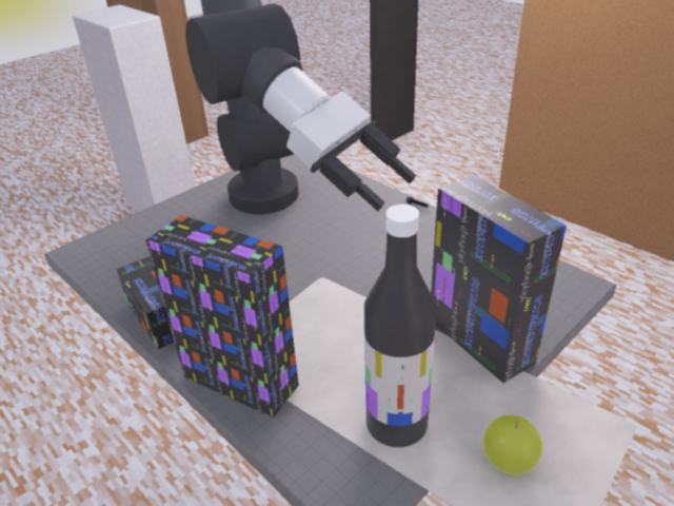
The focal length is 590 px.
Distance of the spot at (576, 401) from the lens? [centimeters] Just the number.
73.7

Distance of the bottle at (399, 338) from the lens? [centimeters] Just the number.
59.0

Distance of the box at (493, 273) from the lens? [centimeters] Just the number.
70.2

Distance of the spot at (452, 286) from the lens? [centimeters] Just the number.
78.5

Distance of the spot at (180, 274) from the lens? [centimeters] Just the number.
66.6

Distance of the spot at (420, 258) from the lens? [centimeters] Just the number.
99.3

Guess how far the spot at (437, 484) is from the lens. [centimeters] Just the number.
65.2

